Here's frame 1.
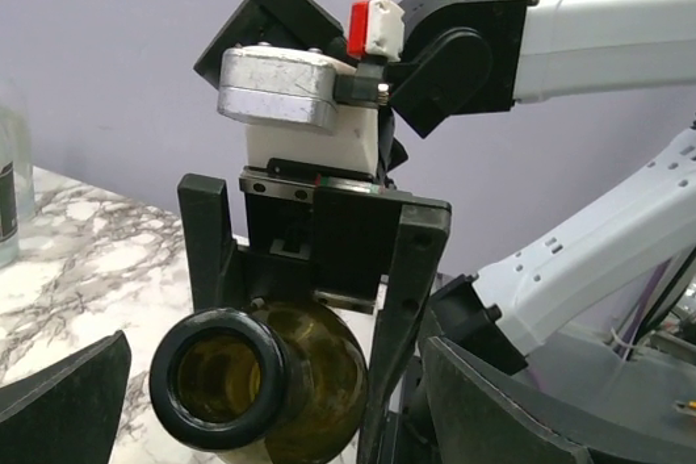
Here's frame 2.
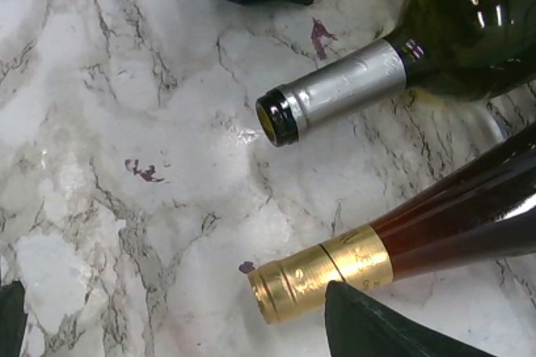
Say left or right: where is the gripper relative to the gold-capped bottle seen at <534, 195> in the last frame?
left
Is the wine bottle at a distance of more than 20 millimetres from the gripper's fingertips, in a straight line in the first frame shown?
yes
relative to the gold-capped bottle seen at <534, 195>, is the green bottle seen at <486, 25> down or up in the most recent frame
up
